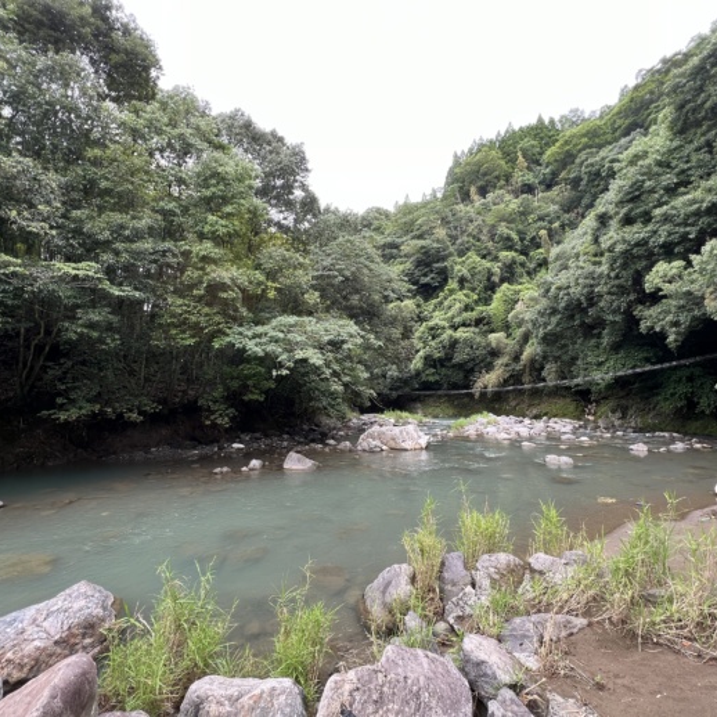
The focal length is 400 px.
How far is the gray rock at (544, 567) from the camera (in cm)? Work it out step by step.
Endpoints: (529, 557), (566, 575)
Physical size ≈ 33.7 cm
Size in pixels = √((566 - 529)² + (575 - 557)²) = 41 px
Depth = focal length × physical size / size in pixels = 400 × 33.7 / 41 = 328.8 cm
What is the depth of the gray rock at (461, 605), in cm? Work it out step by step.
Endpoints: (448, 623), (478, 593)
Physical size ≈ 30.4 cm
Size in pixels = √((478 - 448)² + (623 - 593)²) = 42 px
Depth = focal length × physical size / size in pixels = 400 × 30.4 / 42 = 289.5 cm
